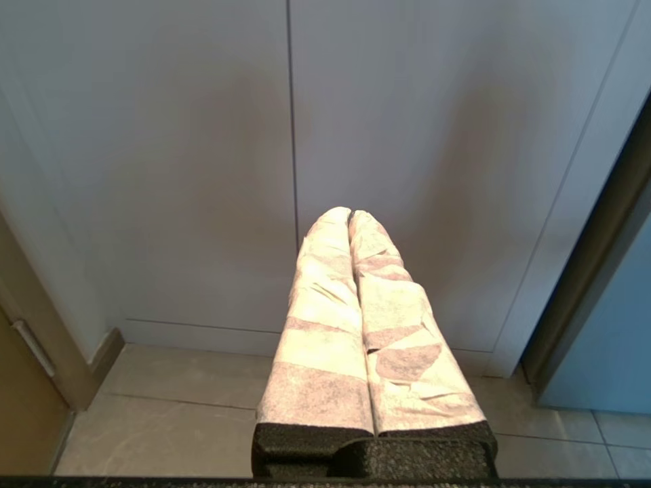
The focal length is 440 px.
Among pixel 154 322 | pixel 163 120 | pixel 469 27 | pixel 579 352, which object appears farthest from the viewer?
pixel 154 322

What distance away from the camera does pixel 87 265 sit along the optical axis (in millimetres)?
1010

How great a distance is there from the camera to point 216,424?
1.030m

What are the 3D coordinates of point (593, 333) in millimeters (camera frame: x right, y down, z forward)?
(524, 175, 890)

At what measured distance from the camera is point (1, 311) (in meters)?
0.763

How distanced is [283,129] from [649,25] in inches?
21.04

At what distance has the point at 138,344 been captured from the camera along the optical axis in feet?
3.963

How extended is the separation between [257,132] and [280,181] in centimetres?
10.4

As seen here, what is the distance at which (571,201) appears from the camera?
2.626ft

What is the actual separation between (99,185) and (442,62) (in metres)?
0.663

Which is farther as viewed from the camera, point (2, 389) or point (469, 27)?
point (2, 389)

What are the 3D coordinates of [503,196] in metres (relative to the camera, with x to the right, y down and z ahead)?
(0.315, -0.086, 0.806)

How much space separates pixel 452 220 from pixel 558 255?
0.224 metres

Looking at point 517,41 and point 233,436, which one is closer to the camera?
point 517,41

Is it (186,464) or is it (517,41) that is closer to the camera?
(517,41)

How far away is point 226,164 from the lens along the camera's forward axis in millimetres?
808

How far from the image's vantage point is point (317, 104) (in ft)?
2.374

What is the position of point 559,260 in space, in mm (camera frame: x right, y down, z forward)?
(454, 31, 885)

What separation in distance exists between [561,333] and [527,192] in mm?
356

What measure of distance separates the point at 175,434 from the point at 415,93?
2.895 feet

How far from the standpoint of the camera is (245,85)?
2.331ft

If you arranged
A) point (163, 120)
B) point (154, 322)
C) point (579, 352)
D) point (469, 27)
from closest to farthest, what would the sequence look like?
point (469, 27), point (163, 120), point (579, 352), point (154, 322)

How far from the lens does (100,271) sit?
1.022 metres
